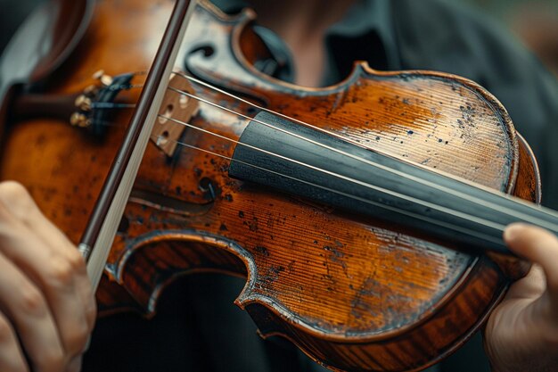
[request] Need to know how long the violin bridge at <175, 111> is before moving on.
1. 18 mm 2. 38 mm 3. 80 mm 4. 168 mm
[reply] 2
